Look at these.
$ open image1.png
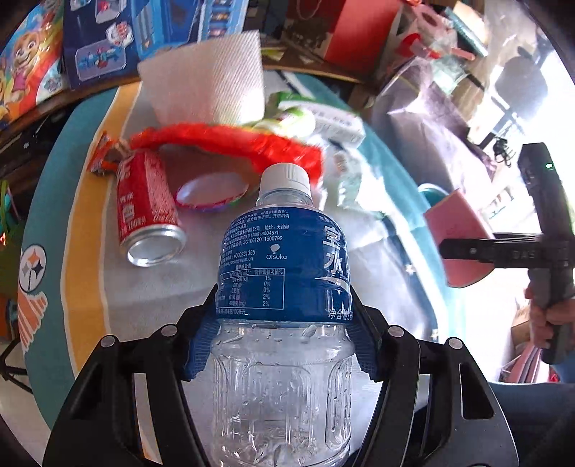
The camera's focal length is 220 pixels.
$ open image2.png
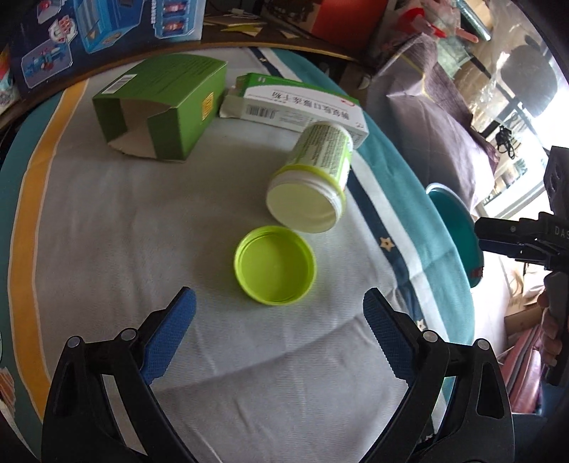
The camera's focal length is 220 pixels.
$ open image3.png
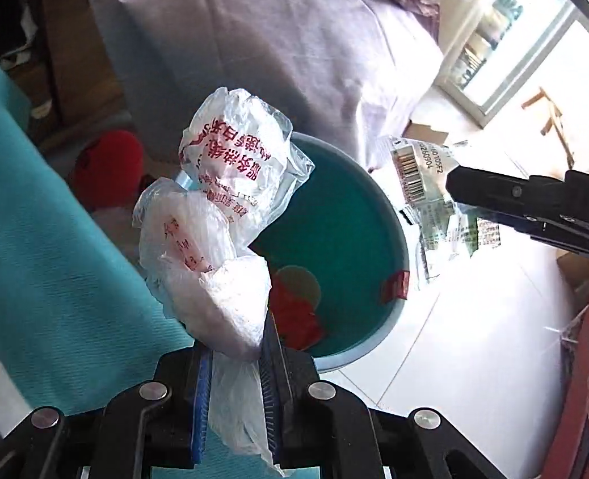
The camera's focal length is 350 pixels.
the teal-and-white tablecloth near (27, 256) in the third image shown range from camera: 16.1cm
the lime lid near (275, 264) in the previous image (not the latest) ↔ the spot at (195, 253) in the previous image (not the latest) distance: 5.8cm
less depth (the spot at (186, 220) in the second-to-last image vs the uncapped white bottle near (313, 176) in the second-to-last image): the uncapped white bottle near (313, 176) in the second-to-last image
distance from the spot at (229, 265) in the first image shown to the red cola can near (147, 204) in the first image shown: 9.7cm
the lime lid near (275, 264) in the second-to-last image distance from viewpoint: 15.6cm
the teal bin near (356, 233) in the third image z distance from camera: 39.6cm
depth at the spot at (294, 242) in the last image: 47.2cm
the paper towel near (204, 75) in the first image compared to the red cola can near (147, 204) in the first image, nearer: the red cola can
